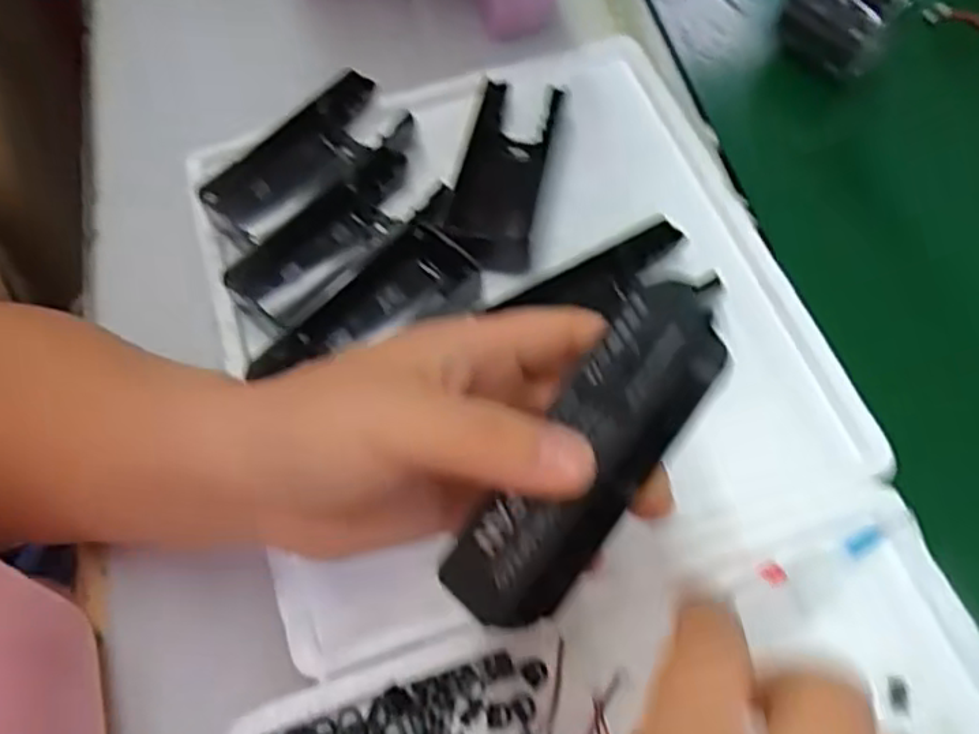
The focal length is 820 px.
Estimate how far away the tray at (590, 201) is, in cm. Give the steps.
Edges: (278, 617), (879, 426)
Actual span ≈ 28.5 cm
Span in pixels = √((879 - 278)² + (617 - 426)²) = 631 px
Depth = focal length · actual span / span in pixels = 820 · 28.5 / 631 = 37.0 cm
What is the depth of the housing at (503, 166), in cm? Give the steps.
Edges: (553, 88), (514, 274)
Actual span ≈ 9.3 cm
Span in pixels = √((553 - 514)² + (274 - 88)²) = 190 px
Depth = focal length · actual span / span in pixels = 820 · 9.3 / 190 = 40.1 cm
